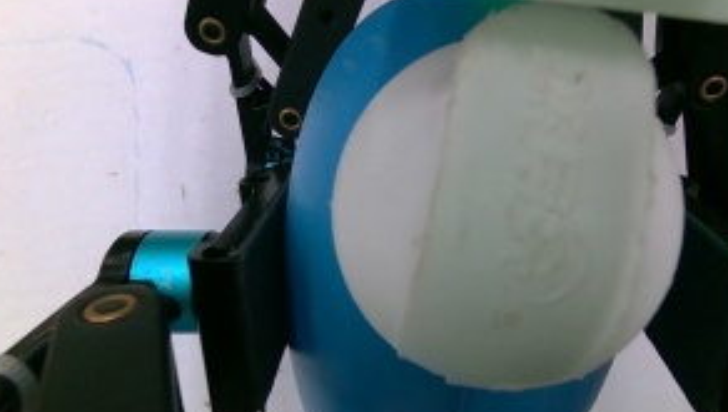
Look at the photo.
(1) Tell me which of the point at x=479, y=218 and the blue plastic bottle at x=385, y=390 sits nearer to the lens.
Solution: Closer: the point at x=479, y=218
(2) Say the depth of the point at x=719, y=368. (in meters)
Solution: Somewhere near 0.077 meters.
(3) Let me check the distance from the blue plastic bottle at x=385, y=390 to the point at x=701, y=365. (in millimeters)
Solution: Around 50 millimeters, point to point.
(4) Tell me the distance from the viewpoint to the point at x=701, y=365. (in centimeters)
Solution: Its depth is about 8.1 centimeters.
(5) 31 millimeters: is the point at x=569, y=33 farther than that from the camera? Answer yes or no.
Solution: yes
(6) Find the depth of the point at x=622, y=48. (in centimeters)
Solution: Close to 5.7 centimeters.
